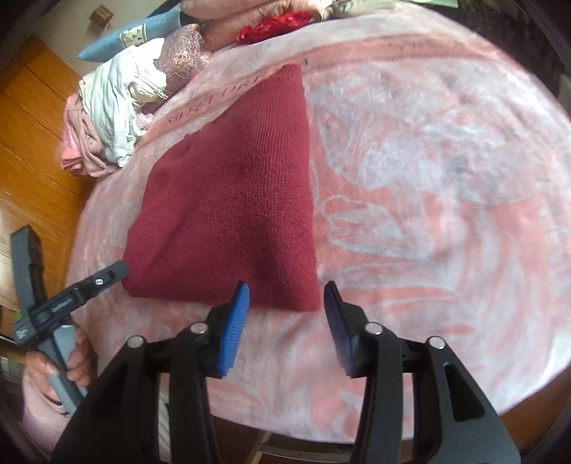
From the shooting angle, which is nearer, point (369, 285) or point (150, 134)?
point (369, 285)

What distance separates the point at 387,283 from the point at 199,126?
44.6 cm

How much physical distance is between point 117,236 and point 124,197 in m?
0.121

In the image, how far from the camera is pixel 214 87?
0.470 metres

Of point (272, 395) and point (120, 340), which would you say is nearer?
point (272, 395)

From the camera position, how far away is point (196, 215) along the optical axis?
21.2 centimetres

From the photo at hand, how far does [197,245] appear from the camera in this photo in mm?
198

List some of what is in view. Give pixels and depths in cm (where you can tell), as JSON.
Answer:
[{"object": "blue pillow", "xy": [121, 36]}, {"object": "dark red knitted garment", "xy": [232, 199], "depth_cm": 19.3}, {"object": "pink patterned blanket", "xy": [428, 178], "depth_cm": 18.0}]

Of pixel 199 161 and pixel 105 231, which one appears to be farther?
pixel 105 231

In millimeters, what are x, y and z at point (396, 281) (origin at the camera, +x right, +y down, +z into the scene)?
(89, 38, 160)

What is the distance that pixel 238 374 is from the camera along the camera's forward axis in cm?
18.5

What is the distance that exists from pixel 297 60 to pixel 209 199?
0.392 m

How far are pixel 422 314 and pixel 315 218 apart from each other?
132mm

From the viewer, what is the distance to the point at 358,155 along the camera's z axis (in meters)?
0.219

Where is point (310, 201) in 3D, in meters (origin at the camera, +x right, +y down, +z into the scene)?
(0.021, -0.029, 0.190)

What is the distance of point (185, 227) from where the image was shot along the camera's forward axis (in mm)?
214

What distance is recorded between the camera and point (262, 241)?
0.569 ft

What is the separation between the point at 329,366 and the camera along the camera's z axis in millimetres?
156
